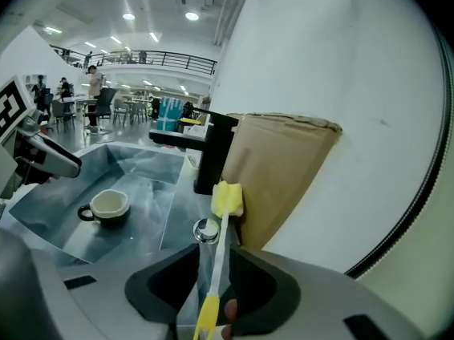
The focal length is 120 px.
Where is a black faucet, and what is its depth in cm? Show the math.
Position in the image: (216, 144)
Endpoints: (149, 134), (225, 159)
Size in the image = √((225 − 149)² + (159 − 134)²) = 80 px
Actual size ≈ 15.1 cm
Distance = focal length × actual size / size in the image = 120 × 15.1 / 80 = 22.6 cm
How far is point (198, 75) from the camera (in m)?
4.716
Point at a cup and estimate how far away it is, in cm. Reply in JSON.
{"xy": [108, 207], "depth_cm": 25.9}
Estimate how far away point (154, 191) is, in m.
0.431
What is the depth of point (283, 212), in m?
0.143
